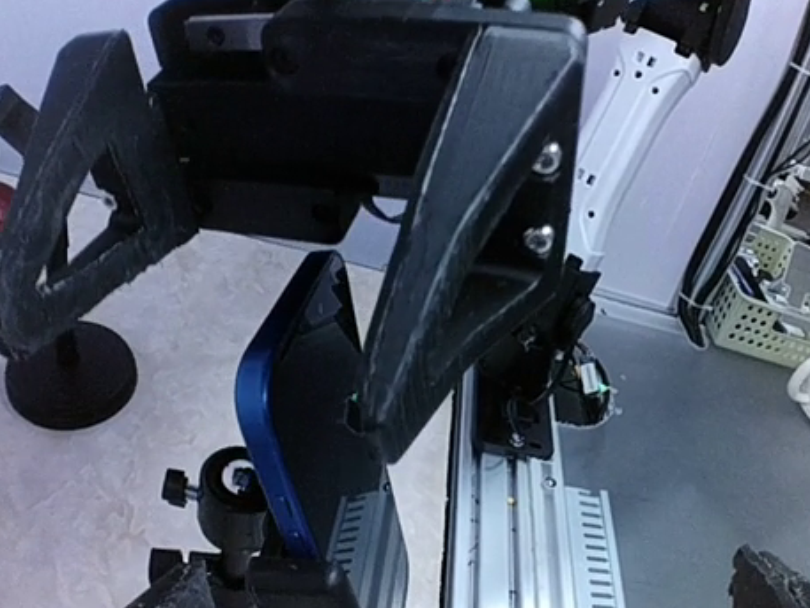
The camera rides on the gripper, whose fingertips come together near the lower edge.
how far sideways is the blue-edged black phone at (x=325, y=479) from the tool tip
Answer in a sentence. The off-center distance of the blue-edged black phone at (x=325, y=479) from the gripper centerline is 0.035 m left.
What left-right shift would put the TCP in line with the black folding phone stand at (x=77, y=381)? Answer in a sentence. To line the gripper up with the black folding phone stand at (x=77, y=381), it needs to move 0.298 m left.
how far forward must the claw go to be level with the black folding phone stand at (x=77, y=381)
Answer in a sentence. The forward distance from the fingertips along the gripper's pointing direction to the black folding phone stand at (x=77, y=381) is 0.280 m.
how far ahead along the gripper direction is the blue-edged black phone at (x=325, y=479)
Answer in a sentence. Depth-wise, along the approach, the blue-edged black phone at (x=325, y=479) lies in front of the fingers by 0.047 m.
